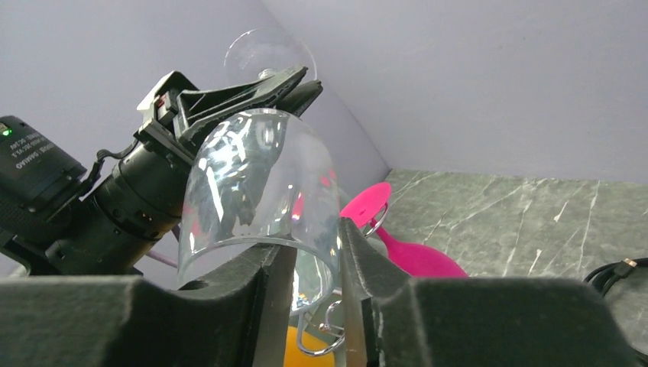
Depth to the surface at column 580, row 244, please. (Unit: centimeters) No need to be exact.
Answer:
Maybe 51 cm.
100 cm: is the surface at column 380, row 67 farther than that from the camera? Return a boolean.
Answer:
False
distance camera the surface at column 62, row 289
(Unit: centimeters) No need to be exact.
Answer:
It's about 3 cm away.
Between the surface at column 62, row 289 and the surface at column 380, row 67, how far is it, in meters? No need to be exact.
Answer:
That's roughly 0.76 m.
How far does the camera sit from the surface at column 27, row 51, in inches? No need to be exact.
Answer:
Looks like 24 in.
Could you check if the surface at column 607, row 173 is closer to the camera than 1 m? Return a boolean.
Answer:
True
